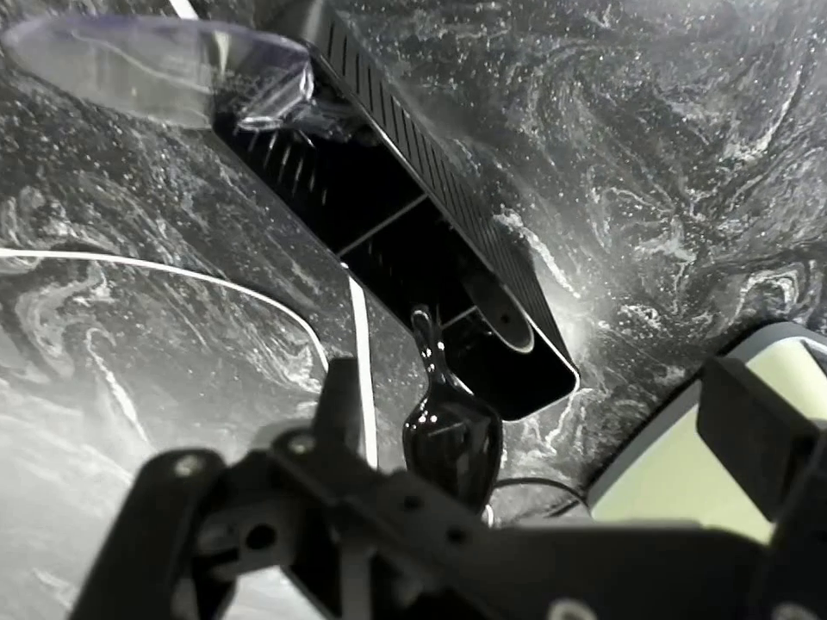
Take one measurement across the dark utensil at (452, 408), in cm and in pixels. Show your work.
Real span ≈ 4.5 cm
Edge pixels: (416, 406), (496, 412)
Apparent span = √((496 - 416)² + (412 - 406)²) = 80 px
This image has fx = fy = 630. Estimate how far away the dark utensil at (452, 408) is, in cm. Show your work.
Distance = focal length × real span / apparent span = 630 × 4.5 / 80 = 35.4 cm
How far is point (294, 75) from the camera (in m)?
0.274
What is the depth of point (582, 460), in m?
0.607
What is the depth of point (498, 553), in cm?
8.0
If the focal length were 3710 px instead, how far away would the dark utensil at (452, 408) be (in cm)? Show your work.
Distance = focal length × real span / apparent span = 3710 × 4.5 / 80 = 208.7 cm
